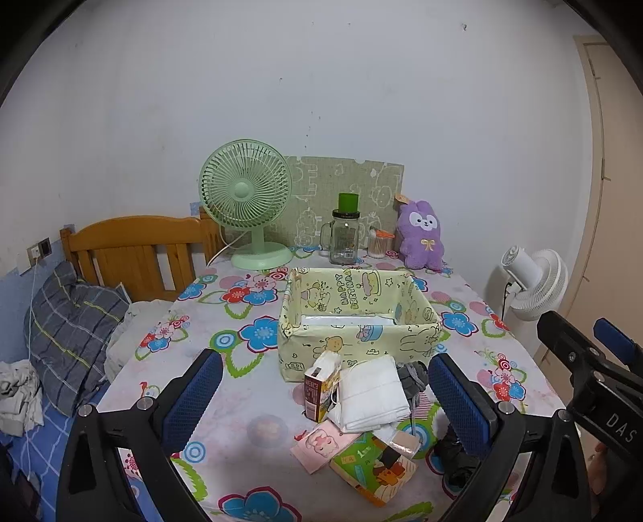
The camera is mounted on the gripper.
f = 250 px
Identify the one closer to the camera: the pink card seen at (324, 444) or the green desk fan seen at (247, 201).
Answer: the pink card
which is nearer, the folded white cloth seen at (372, 396) or the green picture packet seen at (376, 468)
Answer: The green picture packet is in front.
Please tell me the depth of the point at (291, 89) as seen from the camera. Answer in inches. A rough figure will do.
Answer: Somewhere near 22 inches.
Depth reading at the grey drawstring pouch seen at (412, 376)? Answer in inches. A rough figure will do.
Answer: Depth: 10 inches.
For this image, determine the depth of the pale yellow cartoon-print box seen at (358, 337). Answer in inches. A rough figure will do.
Answer: I'd say 10 inches.
distance camera the small brown carton seen at (318, 392)
Answer in inches. A rough figure will do.
Answer: Somewhere near 9 inches.
Distance of the green lid seen at (347, 202) from the lens? Answer in inches. A rough figure will do.
Answer: 24 inches, roughly.
Distance of the green lid seen at (347, 202) relative to the pink card seen at (324, 444)? Answer in inches. A rough figure will do.
Answer: That's roughly 21 inches.
